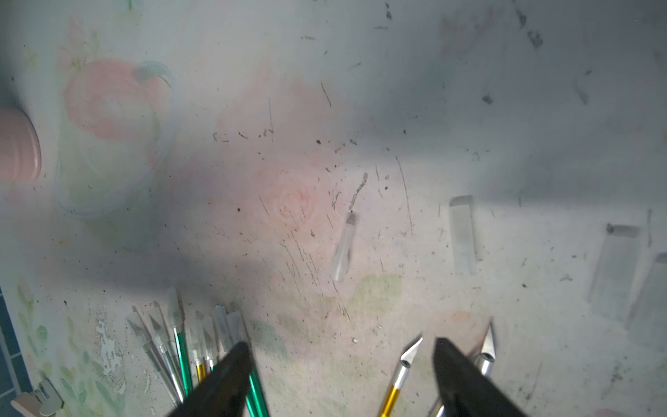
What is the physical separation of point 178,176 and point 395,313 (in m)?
0.23

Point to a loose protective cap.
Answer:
[345, 249]

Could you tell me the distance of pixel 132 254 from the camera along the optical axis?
0.911ft

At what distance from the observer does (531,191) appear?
0.14m

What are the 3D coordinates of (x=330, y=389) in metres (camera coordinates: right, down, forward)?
(-0.005, 0.144, 0.209)

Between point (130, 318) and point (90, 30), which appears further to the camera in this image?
point (130, 318)

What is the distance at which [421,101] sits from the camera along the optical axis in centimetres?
14.7

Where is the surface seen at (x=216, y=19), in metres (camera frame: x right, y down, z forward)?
(-0.095, -0.146, 0.187)

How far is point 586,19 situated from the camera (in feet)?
0.38

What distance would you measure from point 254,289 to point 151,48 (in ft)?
0.75

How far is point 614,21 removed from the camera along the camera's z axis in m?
0.11

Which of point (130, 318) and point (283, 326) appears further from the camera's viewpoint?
point (130, 318)

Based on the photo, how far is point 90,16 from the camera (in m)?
0.24

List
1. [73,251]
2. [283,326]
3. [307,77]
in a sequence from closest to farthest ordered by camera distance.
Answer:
[307,77] → [283,326] → [73,251]

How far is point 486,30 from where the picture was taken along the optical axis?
0.428 feet

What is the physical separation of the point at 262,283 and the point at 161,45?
0.22m

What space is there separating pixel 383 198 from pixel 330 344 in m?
0.13

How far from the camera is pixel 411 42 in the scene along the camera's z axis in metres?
0.14
